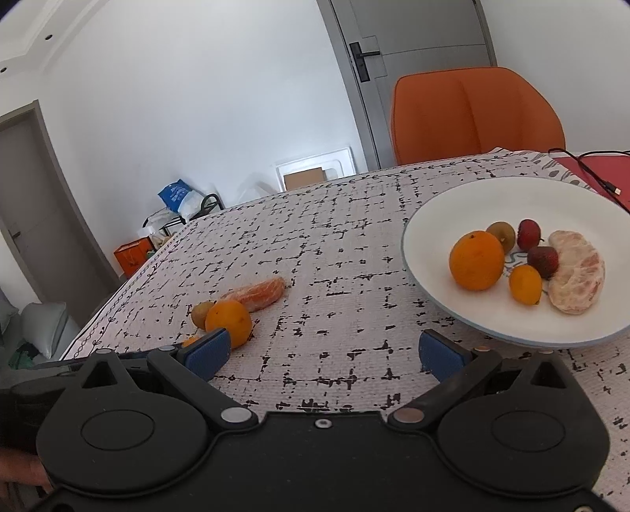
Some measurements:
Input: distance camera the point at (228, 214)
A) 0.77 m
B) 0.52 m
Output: B)
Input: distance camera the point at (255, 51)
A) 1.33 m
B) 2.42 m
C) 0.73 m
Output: A)
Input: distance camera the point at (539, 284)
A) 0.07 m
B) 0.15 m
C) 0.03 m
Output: B)
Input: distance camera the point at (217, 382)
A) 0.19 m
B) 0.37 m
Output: A)
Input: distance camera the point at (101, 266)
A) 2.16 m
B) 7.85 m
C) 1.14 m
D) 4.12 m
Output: A)
